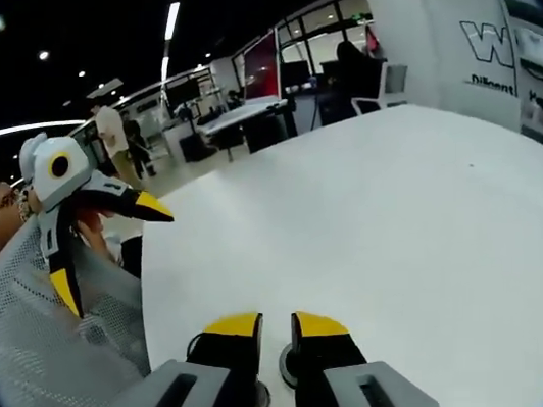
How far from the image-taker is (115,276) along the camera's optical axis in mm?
234

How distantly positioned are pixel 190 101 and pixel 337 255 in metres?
3.54

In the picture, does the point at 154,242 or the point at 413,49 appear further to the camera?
the point at 413,49

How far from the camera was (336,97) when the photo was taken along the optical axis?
5.641 feet

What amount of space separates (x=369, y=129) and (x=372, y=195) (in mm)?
368

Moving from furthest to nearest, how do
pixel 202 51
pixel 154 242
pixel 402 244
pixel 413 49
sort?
pixel 202 51 → pixel 413 49 → pixel 154 242 → pixel 402 244

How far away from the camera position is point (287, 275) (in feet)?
0.71

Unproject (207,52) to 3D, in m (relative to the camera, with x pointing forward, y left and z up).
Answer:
(3.748, 1.424, 3.322)

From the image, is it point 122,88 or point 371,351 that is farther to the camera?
point 122,88

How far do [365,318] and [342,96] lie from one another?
194.1 cm

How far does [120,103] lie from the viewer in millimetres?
3700

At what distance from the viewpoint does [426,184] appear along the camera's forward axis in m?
0.28

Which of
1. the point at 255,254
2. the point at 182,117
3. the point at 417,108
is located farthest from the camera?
the point at 182,117

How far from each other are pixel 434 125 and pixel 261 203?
58.8 cm

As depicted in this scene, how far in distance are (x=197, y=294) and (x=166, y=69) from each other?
5.11 m

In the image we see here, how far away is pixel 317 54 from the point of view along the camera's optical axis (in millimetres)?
2881

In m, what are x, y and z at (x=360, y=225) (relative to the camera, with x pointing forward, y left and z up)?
(0.249, -0.110, -0.028)

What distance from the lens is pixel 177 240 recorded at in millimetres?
322

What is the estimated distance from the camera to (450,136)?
0.41 m

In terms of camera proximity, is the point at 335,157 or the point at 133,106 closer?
the point at 335,157

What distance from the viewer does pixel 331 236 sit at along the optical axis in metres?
0.25

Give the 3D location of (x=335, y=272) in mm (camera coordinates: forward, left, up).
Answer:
(203, -64, -70)

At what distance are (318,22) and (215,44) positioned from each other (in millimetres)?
2220
